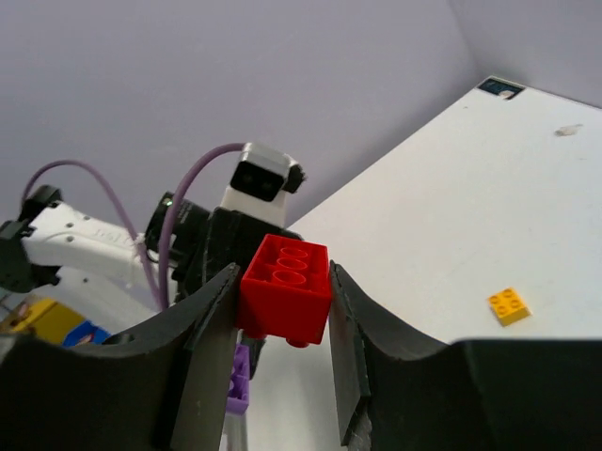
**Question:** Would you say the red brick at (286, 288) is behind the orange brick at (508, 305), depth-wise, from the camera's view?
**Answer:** No.

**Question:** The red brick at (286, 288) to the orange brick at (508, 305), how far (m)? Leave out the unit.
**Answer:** 0.385

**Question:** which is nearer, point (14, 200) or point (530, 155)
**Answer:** point (530, 155)

